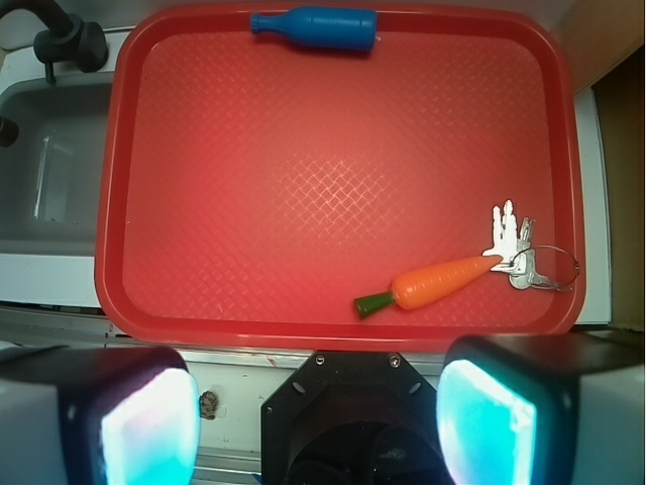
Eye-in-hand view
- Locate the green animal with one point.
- The camera can't see the green animal from here.
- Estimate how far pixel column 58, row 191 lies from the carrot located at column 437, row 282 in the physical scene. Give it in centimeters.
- about 35.5 cm
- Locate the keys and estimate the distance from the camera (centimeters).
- column 514, row 248, 27.9 cm
